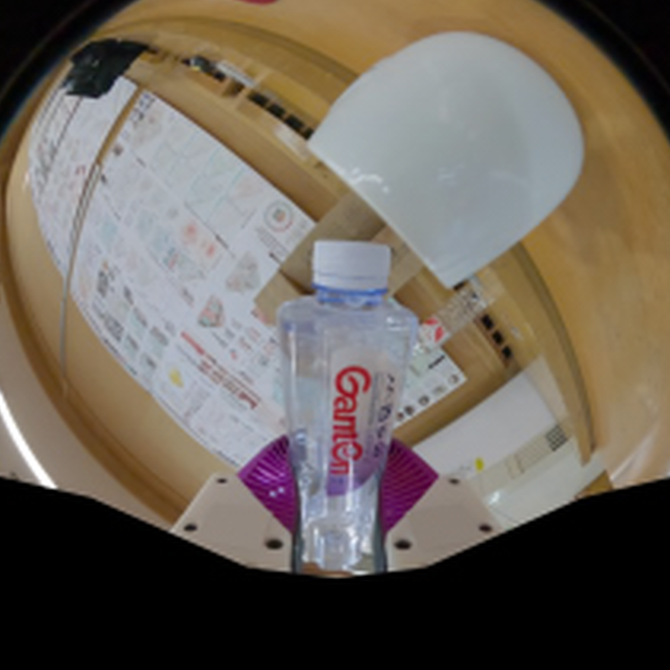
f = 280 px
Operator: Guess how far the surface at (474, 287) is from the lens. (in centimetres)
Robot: 49.1
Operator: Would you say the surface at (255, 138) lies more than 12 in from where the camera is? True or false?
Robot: true
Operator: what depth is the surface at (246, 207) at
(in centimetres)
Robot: 71.7
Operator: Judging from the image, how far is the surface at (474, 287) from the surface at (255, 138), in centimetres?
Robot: 70.5
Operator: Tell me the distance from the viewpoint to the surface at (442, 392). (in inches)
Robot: 35.6
